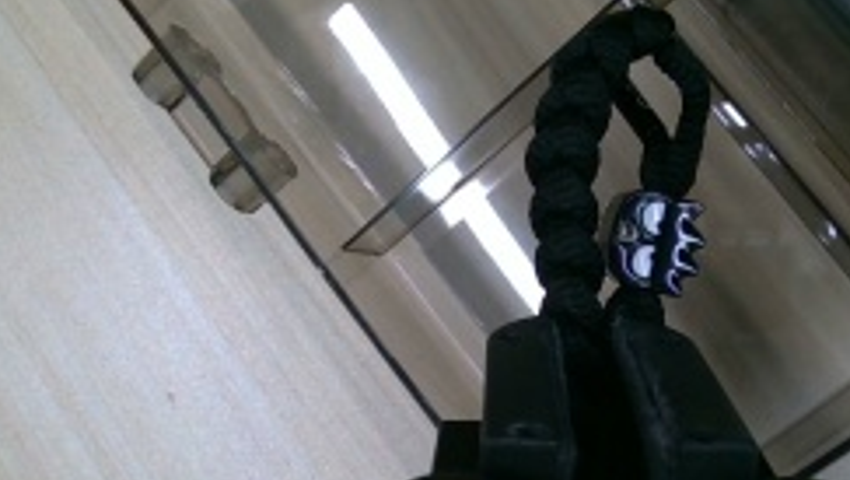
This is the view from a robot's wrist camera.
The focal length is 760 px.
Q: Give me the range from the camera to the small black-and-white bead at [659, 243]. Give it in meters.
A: The camera is 0.097 m from the small black-and-white bead at [659, 243].
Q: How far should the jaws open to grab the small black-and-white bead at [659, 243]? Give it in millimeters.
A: 11 mm or so.
